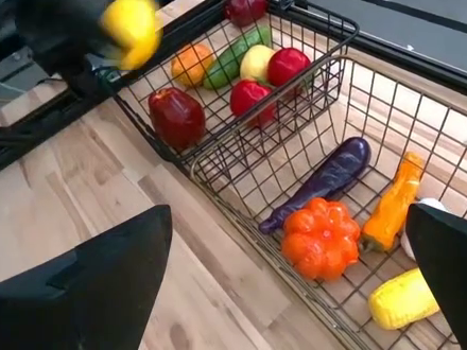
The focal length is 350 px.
distance left right from fingers to the orange pumpkin? 4.7 cm right
Straight-line distance, gripper fingertips to the orange carrot? 28.7 cm
How far off are the gripper fingertips from the purple eggplant? 29.8 cm
In this image, how far are the gripper's fingertips from the yellow corn? 25.2 cm
Along the gripper's own up/down axis, how far is the orange pumpkin from the gripper's pointing line? 13.3 cm down
